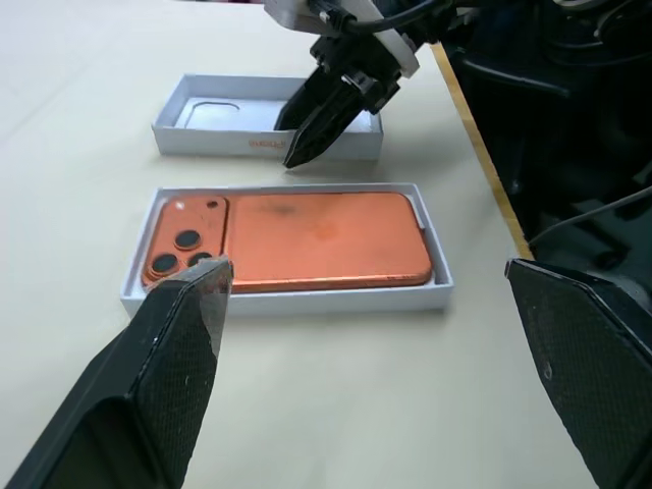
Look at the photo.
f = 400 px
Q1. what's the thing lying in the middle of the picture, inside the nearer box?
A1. an orange phone

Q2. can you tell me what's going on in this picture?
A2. an orange phone sits in an open white box on a pale table, with another open box behind it, a black robot gripper reaching in from the top and two dark gripper fingers in the foreground.

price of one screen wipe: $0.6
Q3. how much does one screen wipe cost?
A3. one screen wipe costs $0.6.

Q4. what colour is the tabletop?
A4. off-white

Q5. At what distance from the camera does pixel <601, 188> appear? Give it in centimeters. Round it.
A5. From the viewpoint of this photo, pixel <601, 188> is 90 centimetres away.

